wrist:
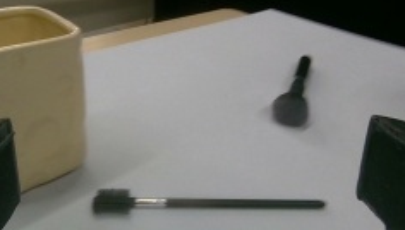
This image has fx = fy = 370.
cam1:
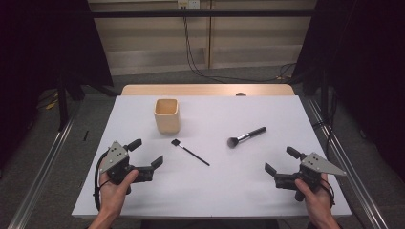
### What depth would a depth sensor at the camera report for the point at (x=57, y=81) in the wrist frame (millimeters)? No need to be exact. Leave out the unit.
223

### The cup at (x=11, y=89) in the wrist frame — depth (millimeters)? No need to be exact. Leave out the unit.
203

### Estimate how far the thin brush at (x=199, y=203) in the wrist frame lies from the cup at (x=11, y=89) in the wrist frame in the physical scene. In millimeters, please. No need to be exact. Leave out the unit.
145

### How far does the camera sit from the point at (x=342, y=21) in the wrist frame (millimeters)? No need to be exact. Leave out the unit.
1139

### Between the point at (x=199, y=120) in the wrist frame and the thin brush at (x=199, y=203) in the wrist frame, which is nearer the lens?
thin brush at (x=199, y=203) in the wrist frame

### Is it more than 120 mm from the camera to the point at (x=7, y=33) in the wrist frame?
yep

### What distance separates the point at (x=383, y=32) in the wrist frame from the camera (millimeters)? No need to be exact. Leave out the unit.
1051

